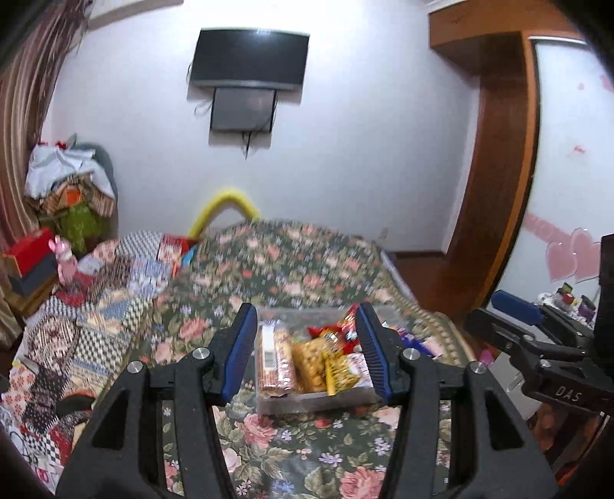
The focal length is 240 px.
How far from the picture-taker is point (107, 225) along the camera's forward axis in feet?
3.835

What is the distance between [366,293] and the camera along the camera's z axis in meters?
0.649

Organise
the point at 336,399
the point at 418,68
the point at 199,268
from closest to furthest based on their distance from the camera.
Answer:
1. the point at 336,399
2. the point at 199,268
3. the point at 418,68

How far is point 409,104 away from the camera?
1484 millimetres

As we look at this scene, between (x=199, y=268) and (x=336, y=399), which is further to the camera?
(x=199, y=268)

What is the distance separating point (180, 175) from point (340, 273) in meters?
1.265

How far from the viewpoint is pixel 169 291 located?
506mm

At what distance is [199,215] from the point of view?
59.08 inches

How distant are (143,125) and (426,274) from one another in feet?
8.304

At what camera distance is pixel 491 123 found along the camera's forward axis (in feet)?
4.675

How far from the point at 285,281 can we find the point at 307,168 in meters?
1.127

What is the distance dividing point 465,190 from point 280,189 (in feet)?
5.737

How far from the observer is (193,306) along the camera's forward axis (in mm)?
425

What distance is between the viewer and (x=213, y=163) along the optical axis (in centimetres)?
138.2

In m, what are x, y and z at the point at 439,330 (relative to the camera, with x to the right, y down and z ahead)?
(0.287, 0.180, 0.433)

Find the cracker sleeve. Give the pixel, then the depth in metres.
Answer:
(274, 361), 0.255 metres

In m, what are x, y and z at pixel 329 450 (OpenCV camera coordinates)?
(0.028, 0.262, 0.220)

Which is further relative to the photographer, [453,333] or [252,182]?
[252,182]
